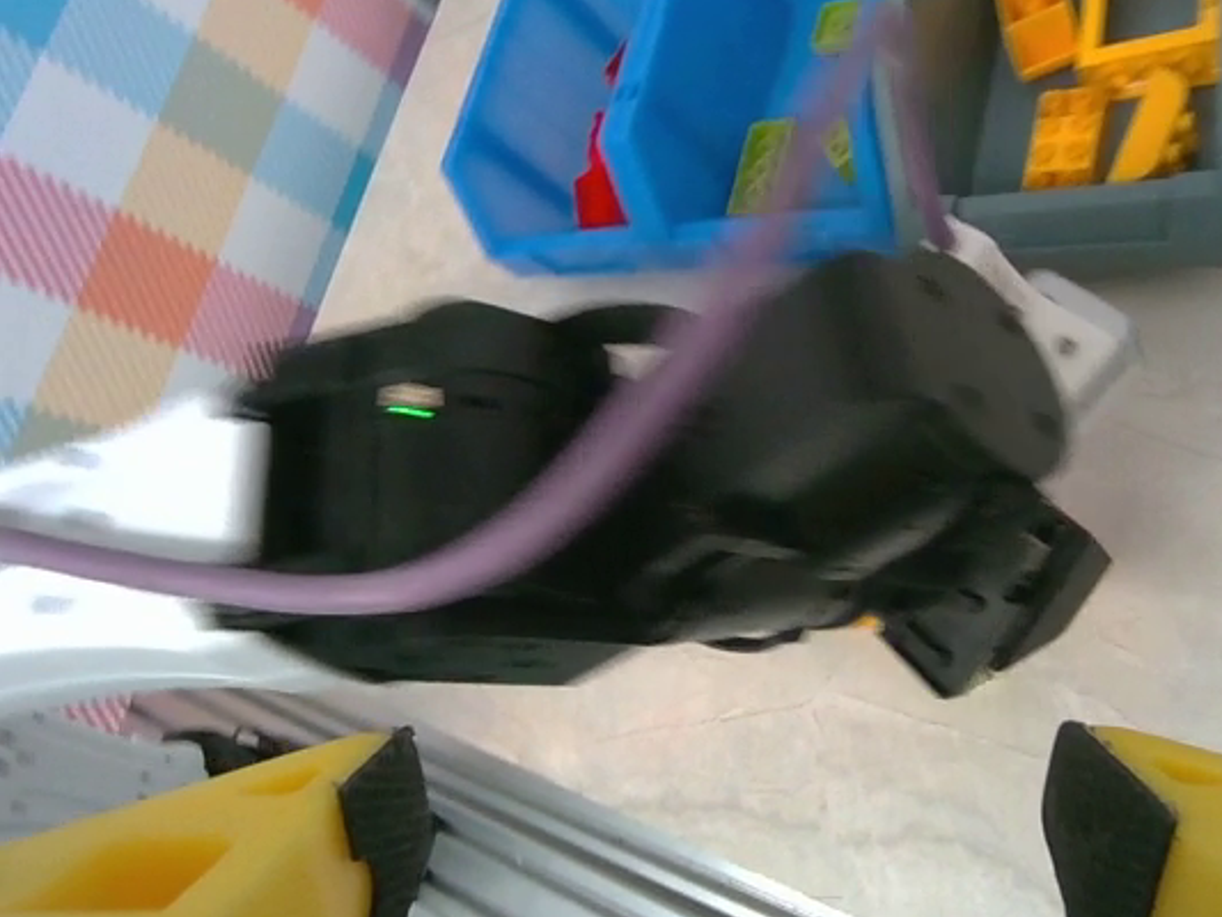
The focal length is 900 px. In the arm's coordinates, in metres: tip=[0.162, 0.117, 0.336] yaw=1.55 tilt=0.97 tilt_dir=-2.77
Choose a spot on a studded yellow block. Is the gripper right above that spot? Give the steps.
Studded yellow block: pixel (1062, 159)
Going straight down, the gripper lands at: (1150, 806)
Offset right in the image ≈ 0.019 m (measured parallel to the ground, though from here the point appears left of the landing spot)
Offset up in the image ≈ 0.295 m
Image right, in the arm's axes = (cos(yaw), sin(yaw)) = (cos(1.55), sin(1.55)) = (0.021, 1.000)
Image up, in the arm's axes = (-sin(yaw), cos(yaw)) = (-1.000, 0.021)
Move = offset right * image right + offset up * image up = 0.019 * (0.021, 1.000) + 0.295 * (-1.000, 0.021) = (-0.295, 0.025) m
Goal = tip + move = (0.162, 0.117) + (-0.295, 0.025) = (-0.133, 0.142) m
Distance to move = sqrt((-0.295)^2 + 0.025^2) = 0.296 m
Lined up (within 0.02 m)? 0.296 >= 0.02, so no
